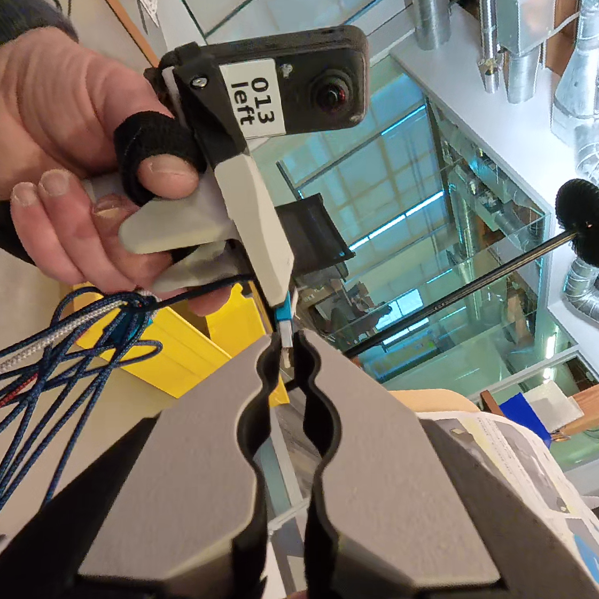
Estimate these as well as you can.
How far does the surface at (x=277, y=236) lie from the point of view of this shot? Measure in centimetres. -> 16.5
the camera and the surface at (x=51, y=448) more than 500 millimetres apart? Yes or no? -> no
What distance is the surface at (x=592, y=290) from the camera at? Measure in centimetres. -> 369.4
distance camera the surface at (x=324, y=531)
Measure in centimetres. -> 6.5
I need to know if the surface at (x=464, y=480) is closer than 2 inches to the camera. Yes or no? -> no
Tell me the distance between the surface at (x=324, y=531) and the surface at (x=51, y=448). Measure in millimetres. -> 325
